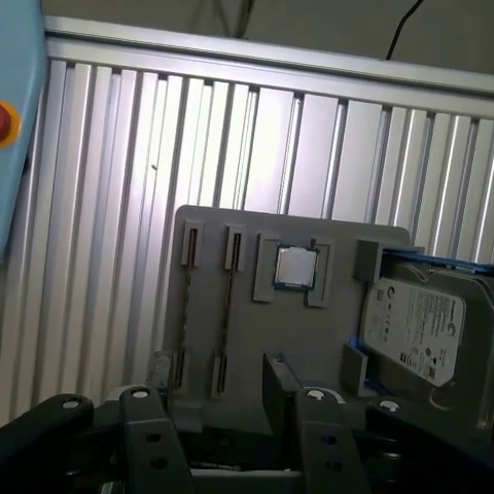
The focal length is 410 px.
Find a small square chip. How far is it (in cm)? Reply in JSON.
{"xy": [295, 268], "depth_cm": 34.3}
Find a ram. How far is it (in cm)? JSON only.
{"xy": [225, 310], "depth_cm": 35.6}
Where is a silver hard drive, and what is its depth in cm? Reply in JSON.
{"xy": [419, 329], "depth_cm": 27.4}
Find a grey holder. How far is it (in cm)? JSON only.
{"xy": [270, 329], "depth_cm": 35.8}
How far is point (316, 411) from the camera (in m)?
0.10
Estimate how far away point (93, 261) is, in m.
0.36
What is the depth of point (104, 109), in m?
0.35
